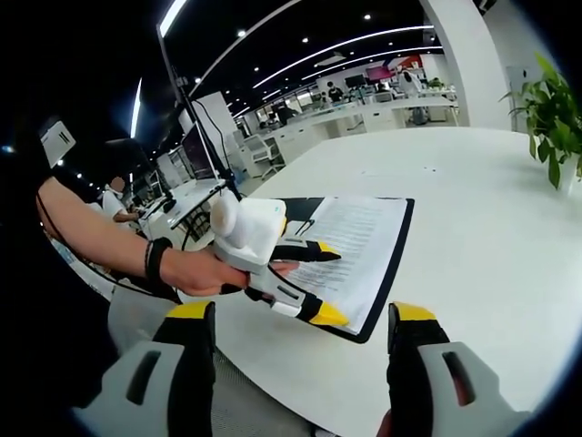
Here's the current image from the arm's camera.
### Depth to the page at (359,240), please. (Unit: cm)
33.1

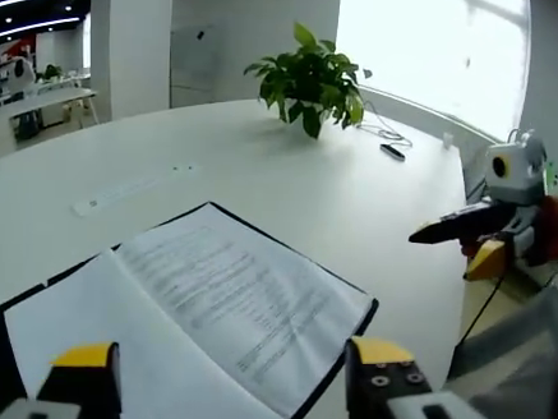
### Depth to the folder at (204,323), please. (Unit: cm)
24.9

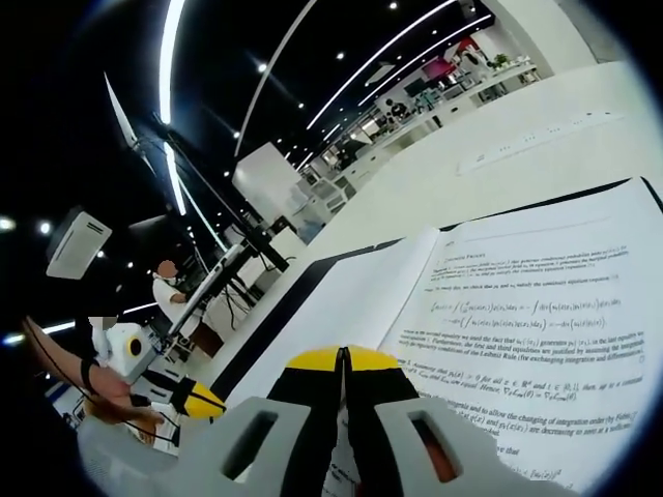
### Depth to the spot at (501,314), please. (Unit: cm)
8.0

